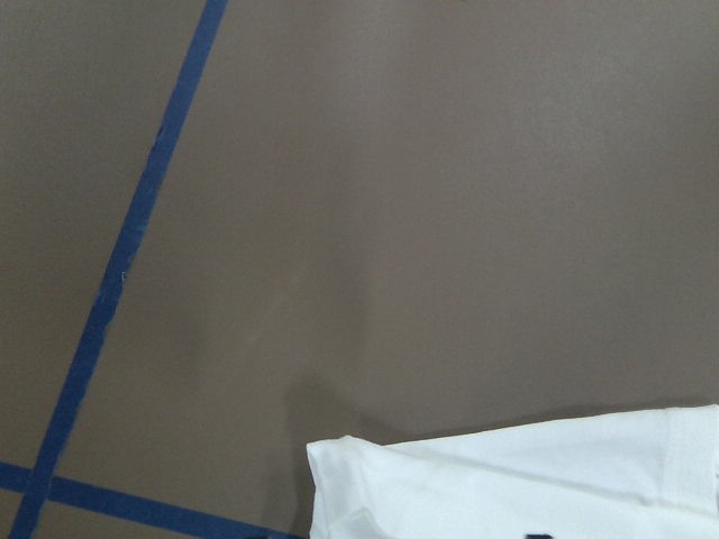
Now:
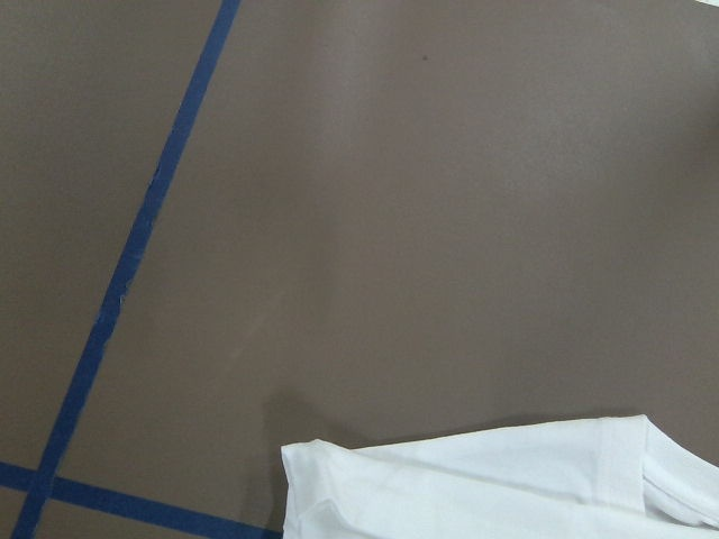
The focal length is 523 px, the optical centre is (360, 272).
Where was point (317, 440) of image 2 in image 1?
[347, 437]
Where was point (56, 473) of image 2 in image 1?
[55, 472]
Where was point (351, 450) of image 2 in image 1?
[385, 447]
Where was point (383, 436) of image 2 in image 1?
[421, 429]
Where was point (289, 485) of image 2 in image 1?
[316, 488]
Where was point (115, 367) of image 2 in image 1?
[117, 354]
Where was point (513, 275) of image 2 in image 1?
[567, 246]
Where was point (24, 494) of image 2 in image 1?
[19, 495]
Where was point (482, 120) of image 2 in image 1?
[530, 69]
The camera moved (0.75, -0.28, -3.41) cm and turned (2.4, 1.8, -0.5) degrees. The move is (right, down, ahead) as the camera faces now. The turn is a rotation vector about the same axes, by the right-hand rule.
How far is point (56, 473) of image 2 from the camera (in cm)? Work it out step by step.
In image 1: (55, 472)
Lens distortion: small
Corrected for the turn = (55, 472) rotated by (-2.4, -1.8, 0.5) degrees = (25, 499)
Parallax in x = 25 − 56 = -31 px
Pixels from centre = 25 − 360 = -335 px
Depth = (focal length × move right − pixels from centre × move ahead) / parallax = (523 × 0.75 − (-335) × (-3.41)) / (-31) = (392.25 − 1142.35) / (-31) = -750.1 / (-31) = 24.2 cm
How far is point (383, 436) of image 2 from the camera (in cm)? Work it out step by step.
In image 1: (421, 429)
Lens distortion: small
Corrected for the turn = (421, 429) rotated by (-2.4, -1.8, 0.5) degrees = (404, 453)
Parallax in x = 404 − 383 = 21 px
Pixels from centre = 404 − 360 = 44 px
Depth = (focal length × move right − pixels from centre × move ahead) / parallax = (523 × 0.75 − 44 × (-3.41)) / 21 = (392.25 − (-150.04)) / 21 = 542.29 / 21 = 25.8 cm
